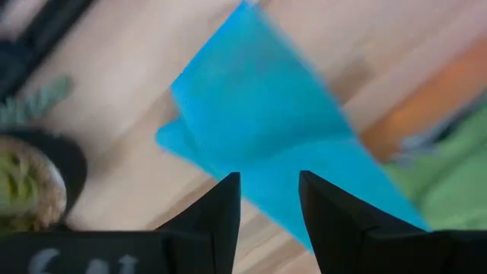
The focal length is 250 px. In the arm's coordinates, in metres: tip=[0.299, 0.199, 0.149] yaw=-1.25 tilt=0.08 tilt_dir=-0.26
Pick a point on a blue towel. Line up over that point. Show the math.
Blue towel: pixel (261, 126)
Where the gripper would land: (251, 121)
Offset right in the image ≈ 0.009 m
Offset up in the image ≈ -0.005 m
Image right, in the arm's axes = (cos(yaw), sin(yaw)) = (cos(-1.25), sin(-1.25)) = (0.315, -0.949)
Image up, in the arm's axes = (-sin(yaw), cos(yaw)) = (0.949, 0.315)
Move = offset right × image right + offset up × image up = 0.009 × (0.315, -0.949) + (-0.005) × (0.949, 0.315) = (-0.002, -0.010) m
Target = tip + move = (0.299, 0.199) + (-0.002, -0.010) = (0.297, 0.189) m
Length of the move = √((-0.002)² + (-0.010)²) = 0.010 m
Already lined up (within 0.02 m)? 0.010 < 0.02, so yes
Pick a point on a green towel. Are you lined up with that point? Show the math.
Green towel: pixel (442, 182)
Where the gripper would land: (251, 121)
Offset right in the image ≈ 0.154 m
Offset up in the image ≈ -0.043 m
Image right, in the arm's axes = (cos(yaw), sin(yaw)) = (cos(-1.25), sin(-1.25)) = (0.315, -0.949)
Image up, in the arm's axes = (-sin(yaw), cos(yaw)) = (0.949, 0.315)
Move = offset right × image right + offset up × image up = 0.154 × (0.315, -0.949) + (-0.043) × (0.949, 0.315) = (0.008, -0.160) m
Target = tip + move = (0.299, 0.199) + (0.008, -0.160) = (0.307, 0.039) m
Length of the move = √(0.008² + (-0.160)²) = 0.160 m
Lined up (within 0.02 m)? 0.160 ≥ 0.02, so no
